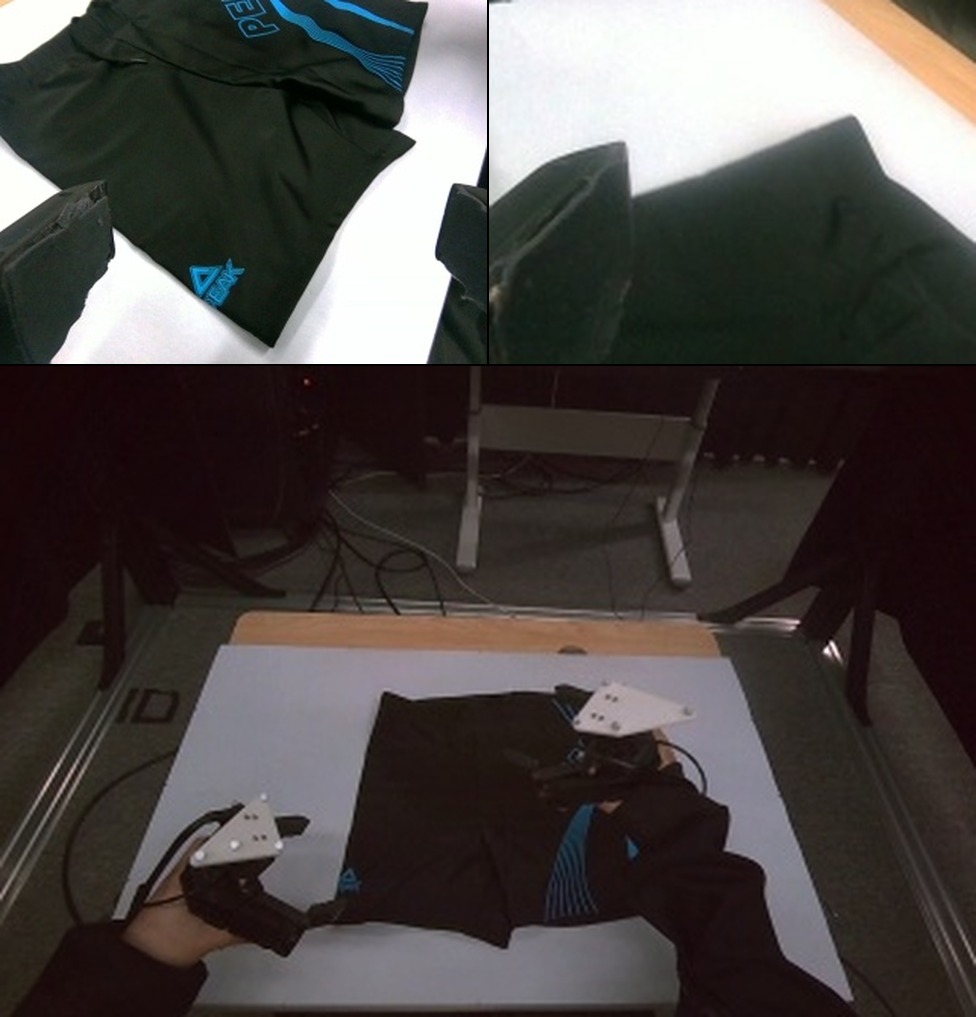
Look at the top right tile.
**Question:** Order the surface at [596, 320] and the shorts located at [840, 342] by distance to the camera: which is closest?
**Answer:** the surface at [596, 320]

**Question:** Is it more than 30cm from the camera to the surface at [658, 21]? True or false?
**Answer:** true

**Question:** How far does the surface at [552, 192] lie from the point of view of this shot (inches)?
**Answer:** 3.3in

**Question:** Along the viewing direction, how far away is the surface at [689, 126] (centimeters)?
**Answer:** 42.7cm

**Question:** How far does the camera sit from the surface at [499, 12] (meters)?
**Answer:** 0.506m

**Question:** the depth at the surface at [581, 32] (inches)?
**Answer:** 19.6in

